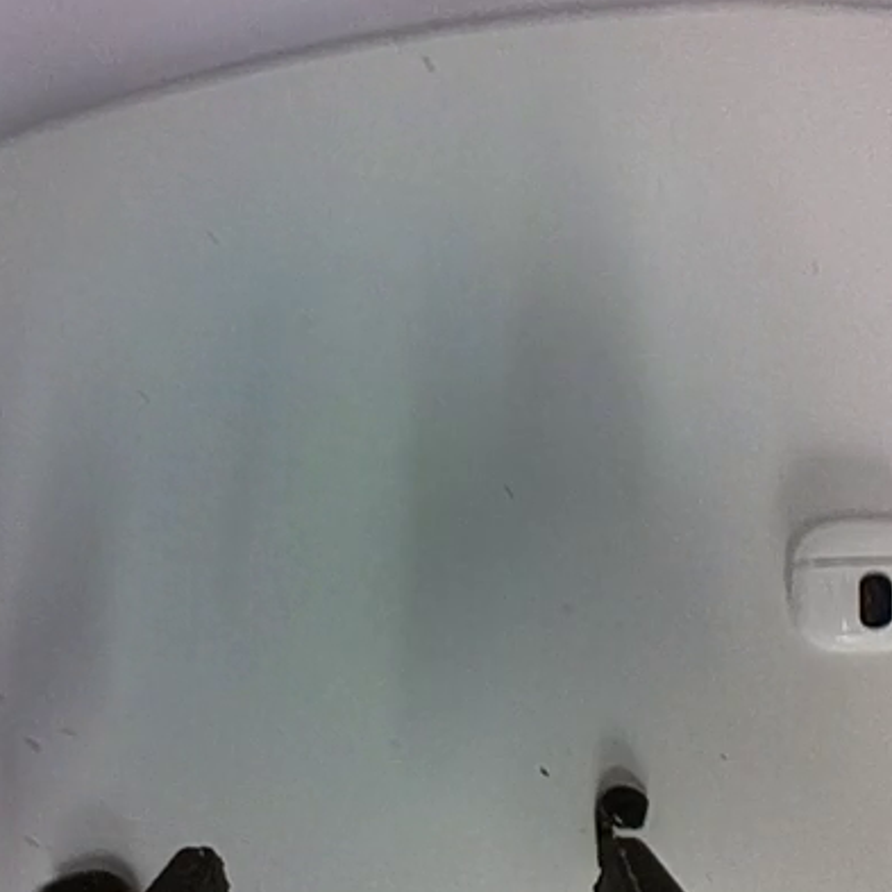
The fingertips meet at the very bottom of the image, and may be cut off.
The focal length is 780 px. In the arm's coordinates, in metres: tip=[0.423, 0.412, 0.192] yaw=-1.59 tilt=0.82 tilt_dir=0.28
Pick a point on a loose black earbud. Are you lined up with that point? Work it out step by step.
Loose black earbud: at (618, 804)
Spot straight below the gripper: (571, 787)
Error right in the image: about 0.017 m
Error up in the image: about -0.007 m
Image right, in the arm's axes = (cos(yaw), sin(yaw)) = (cos(-1.59), sin(-1.59)) = (-0.019, -1.000)
Image up, in the arm's axes = (-sin(yaw), cos(yaw)) = (1.000, -0.019)
Move = error right * image right + error up * image up = 0.017 * (-0.019, -1.000) + (-0.007) * (1.000, -0.019) = (-0.007, -0.017) m
Target = tip + move = (0.423, 0.412) + (-0.007, -0.017) = (0.416, 0.395) m
Length of the move = sqrt((-0.007)^2 + (-0.017)^2) = 0.018 m
Lined up (within 0.02 m)? 0.018 < 0.02, so yes
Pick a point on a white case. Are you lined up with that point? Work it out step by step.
White case: at (861, 584)
Spot straight below the gripper: (571, 787)
Error right in the image: about 0.106 m
Error up in the image: about 0.060 m
Image right, in the arm's axes = (cos(yaw), sin(yaw)) = (cos(-1.59), sin(-1.59)) = (-0.019, -1.000)
Image up, in the arm's axes = (-sin(yaw), cos(yaw)) = (1.000, -0.019)
Move = error right * image right + error up * image up = 0.106 * (-0.019, -1.000) + 0.060 * (1.000, -0.019) = (0.058, -0.107) m
Target = tip + move = (0.423, 0.412) + (0.058, -0.107) = (0.481, 0.305) m
Length of the move = sqrt(0.058^2 + (-0.107)^2) = 0.122 m
Lined up (within 0.02 m)? 0.122 >= 0.02, so no
